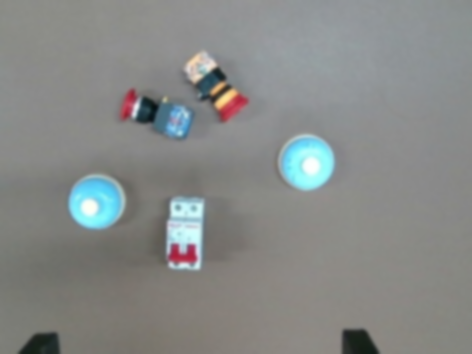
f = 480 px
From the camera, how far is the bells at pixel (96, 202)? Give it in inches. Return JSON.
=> {"result_in": 20.8}
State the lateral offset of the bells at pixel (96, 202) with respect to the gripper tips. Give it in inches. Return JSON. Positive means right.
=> {"right_in": -5.4}
